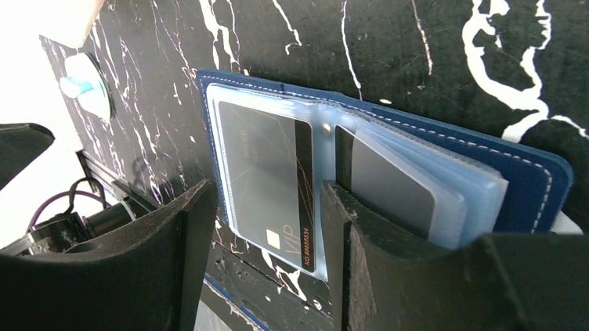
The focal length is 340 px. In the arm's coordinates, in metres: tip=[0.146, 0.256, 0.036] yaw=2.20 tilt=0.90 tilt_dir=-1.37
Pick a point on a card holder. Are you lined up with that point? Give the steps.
Card holder: pixel (515, 167)
Going straight down, the gripper lands at: (285, 176)
Error right in the image ≈ 0.079 m
Error up in the image ≈ 0.041 m
Image right, in the arm's axes = (cos(yaw), sin(yaw)) = (cos(2.20), sin(2.20)) = (-0.589, 0.808)
Image up, in the arm's axes = (-sin(yaw), cos(yaw)) = (-0.808, -0.589)
Move = error right × image right + error up × image up = 0.079 × (-0.589, 0.808) + 0.041 × (-0.808, -0.589) = (-0.080, 0.040) m
New position = tip + move = (0.146, 0.256) + (-0.080, 0.040) = (0.066, 0.296) m
Length of the move = √((-0.080)² + 0.040²) = 0.089 m
Lined up (within 0.02 m)? 0.089 ≥ 0.02, so no
